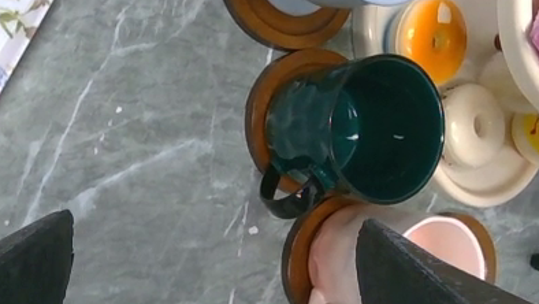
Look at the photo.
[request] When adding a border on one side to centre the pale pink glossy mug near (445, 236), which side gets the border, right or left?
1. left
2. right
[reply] 2.
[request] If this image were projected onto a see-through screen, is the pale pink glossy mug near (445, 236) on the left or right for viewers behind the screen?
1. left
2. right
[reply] 1.
